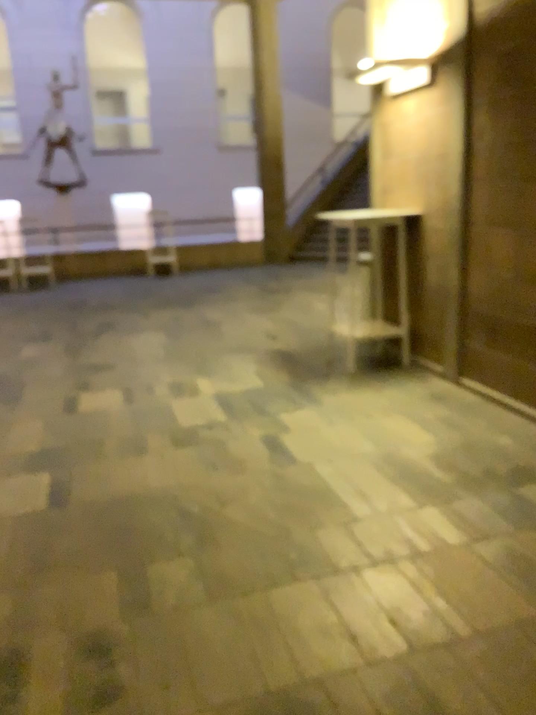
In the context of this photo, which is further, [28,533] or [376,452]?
[376,452]

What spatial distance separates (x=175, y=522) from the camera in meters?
2.61

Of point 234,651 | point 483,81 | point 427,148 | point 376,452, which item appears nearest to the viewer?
point 234,651

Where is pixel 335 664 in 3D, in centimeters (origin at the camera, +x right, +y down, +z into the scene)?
(20, 93, 178)

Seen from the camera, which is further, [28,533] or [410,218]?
[410,218]

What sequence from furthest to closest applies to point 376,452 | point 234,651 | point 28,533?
point 376,452
point 28,533
point 234,651

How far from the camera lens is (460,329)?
4113mm

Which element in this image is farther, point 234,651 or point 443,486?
point 443,486

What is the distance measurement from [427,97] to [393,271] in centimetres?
126

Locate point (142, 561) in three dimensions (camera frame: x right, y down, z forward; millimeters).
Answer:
(-481, 818, 2346)

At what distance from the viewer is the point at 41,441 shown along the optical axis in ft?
11.9

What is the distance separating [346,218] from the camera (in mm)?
4457

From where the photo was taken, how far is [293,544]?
2.41 metres

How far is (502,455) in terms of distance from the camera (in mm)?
3094

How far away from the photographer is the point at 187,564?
2.31 m

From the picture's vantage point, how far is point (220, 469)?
122 inches

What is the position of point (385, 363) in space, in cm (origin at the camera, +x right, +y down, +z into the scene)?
(93, 11, 476)

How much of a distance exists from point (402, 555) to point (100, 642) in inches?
44.0

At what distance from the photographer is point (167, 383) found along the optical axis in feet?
15.2

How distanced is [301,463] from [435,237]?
2.03m

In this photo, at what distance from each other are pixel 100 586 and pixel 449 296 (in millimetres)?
2922

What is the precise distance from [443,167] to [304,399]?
1793 millimetres

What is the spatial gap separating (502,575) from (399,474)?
834 millimetres
